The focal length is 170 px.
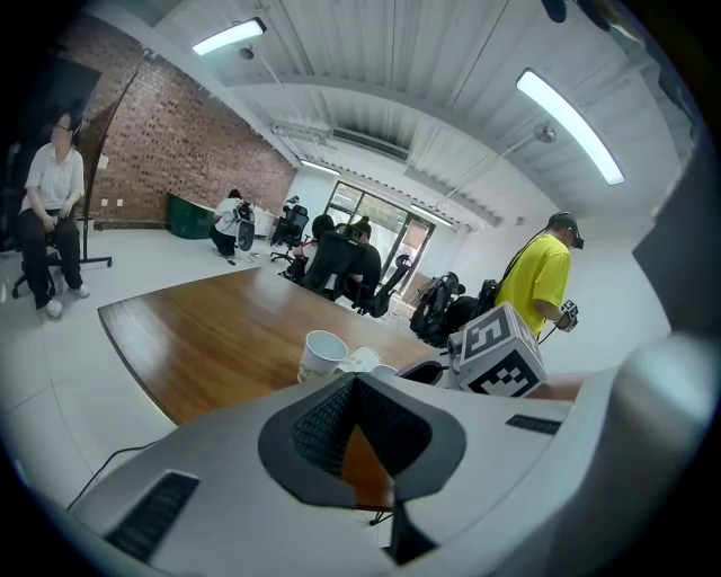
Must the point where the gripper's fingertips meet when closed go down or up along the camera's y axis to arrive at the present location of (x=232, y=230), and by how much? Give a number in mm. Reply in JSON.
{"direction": "up", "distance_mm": 834}

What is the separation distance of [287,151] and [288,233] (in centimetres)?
267.3

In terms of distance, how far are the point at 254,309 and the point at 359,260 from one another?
1.38m

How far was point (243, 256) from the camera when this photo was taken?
264.4cm

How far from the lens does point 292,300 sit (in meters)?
0.56

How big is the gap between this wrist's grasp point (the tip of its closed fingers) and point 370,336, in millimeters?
471

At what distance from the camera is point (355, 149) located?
262.8 centimetres

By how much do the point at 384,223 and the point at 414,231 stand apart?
2.986 feet

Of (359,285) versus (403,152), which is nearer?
(359,285)

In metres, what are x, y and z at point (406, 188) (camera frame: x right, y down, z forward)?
(1.369, -2.611, 4.222)

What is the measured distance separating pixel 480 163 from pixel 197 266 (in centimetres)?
422.4

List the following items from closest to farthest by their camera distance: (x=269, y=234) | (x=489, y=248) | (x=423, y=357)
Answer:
(x=423, y=357) → (x=489, y=248) → (x=269, y=234)

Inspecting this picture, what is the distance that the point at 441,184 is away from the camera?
3.16m

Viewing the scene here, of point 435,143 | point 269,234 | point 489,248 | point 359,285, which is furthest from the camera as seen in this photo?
point 269,234

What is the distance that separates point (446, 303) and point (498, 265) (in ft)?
7.35

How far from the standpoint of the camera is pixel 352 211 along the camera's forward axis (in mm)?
4798

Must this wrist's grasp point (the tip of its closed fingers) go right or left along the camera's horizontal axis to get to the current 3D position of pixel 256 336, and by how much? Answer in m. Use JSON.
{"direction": "left", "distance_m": 0.224}

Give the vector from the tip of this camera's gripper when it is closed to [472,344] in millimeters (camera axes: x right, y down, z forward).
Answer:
(111, 9, 39)

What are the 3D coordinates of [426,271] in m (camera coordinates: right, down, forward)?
(2.122, -0.384, 4.919)

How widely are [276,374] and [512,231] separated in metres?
4.27

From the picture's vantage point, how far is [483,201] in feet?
9.48

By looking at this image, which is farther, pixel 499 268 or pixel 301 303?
pixel 499 268

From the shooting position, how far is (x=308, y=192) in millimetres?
4774

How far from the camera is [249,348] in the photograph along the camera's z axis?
291 millimetres

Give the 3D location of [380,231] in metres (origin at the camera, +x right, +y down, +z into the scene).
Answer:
(0.708, -1.543, 4.877)

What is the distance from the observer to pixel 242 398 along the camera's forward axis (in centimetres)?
19.7

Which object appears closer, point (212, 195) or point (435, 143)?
point (435, 143)
